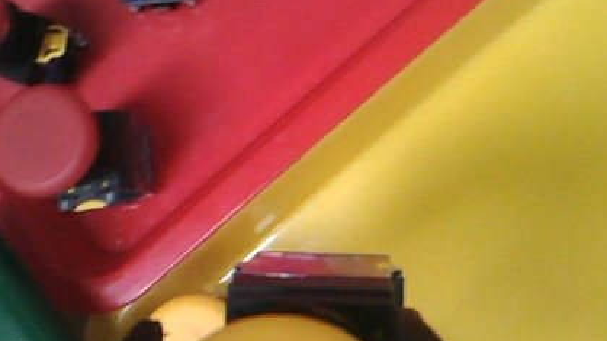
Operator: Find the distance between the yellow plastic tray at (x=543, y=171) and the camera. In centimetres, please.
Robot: 29.3 cm.
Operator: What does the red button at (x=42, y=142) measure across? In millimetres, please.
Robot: 39 mm.
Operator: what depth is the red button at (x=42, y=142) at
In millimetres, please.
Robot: 244 mm.
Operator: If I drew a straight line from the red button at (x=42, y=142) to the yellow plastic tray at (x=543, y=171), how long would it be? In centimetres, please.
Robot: 19.5 cm.
